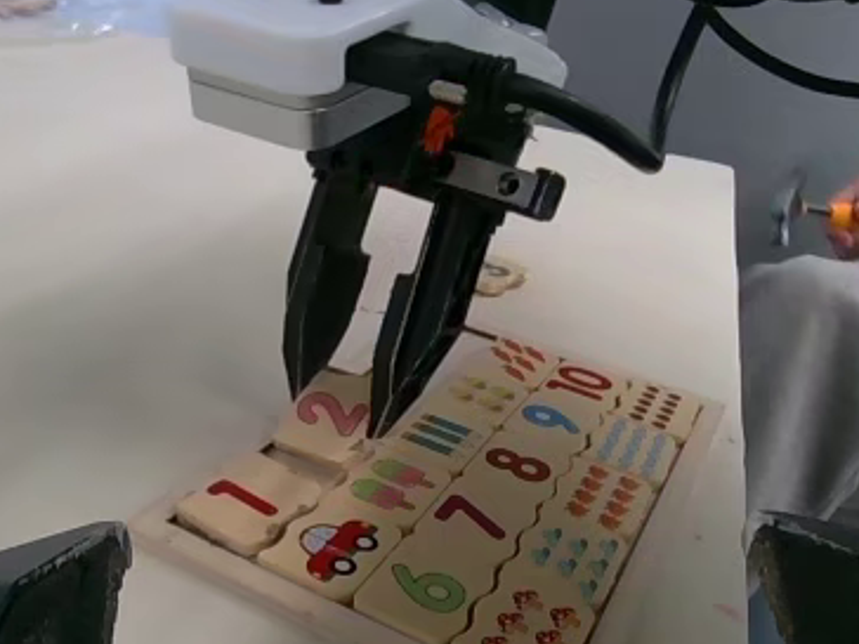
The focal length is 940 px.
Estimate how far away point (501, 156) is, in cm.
24.4
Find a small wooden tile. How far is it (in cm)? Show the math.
Location: (324, 423)
Endpoints: (314, 460), (331, 372)
Apparent size = sqrt((331 - 314)**2 + (460 - 372)**2) = 90 px
True size ~ 2.9 cm
Distance = focal length * true size / apparent size = 940 * 2.9 / 90 = 30.3 cm
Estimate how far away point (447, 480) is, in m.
0.292
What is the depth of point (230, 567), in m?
0.248
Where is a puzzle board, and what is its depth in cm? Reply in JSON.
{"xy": [477, 548], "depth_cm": 26.5}
